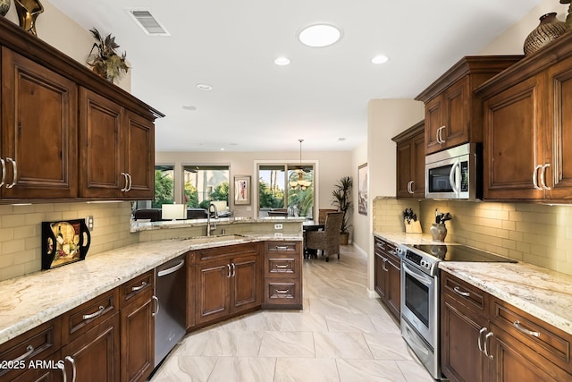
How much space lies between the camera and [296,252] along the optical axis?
354cm

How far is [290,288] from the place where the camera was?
140 inches

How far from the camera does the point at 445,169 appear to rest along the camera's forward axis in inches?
98.0

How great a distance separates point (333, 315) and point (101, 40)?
3.55 metres

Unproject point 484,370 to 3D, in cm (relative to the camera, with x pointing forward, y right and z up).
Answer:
(168, 115, -104)

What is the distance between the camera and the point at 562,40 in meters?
1.41

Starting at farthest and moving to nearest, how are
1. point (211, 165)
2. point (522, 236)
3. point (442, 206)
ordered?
1. point (211, 165)
2. point (442, 206)
3. point (522, 236)

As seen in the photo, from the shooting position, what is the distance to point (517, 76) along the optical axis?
176 cm

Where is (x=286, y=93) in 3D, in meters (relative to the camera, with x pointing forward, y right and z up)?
(3.77, 0.01, 1.26)

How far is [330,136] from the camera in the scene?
6.43 metres

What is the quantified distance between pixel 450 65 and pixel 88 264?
3701mm

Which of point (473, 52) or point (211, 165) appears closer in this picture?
point (473, 52)

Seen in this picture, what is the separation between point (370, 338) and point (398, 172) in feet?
6.89

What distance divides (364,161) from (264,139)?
2.39 meters

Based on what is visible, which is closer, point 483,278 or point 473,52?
point 483,278

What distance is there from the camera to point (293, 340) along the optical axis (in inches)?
112

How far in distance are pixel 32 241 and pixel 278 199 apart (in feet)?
23.3

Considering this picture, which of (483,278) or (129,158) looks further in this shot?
(129,158)

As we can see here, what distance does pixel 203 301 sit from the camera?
9.71ft

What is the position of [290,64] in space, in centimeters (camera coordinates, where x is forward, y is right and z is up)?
(295, 5, 128)

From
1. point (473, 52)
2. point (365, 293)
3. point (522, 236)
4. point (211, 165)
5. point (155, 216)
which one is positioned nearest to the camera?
point (522, 236)

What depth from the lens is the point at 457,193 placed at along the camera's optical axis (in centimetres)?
229

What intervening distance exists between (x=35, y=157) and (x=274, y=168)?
24.3 feet
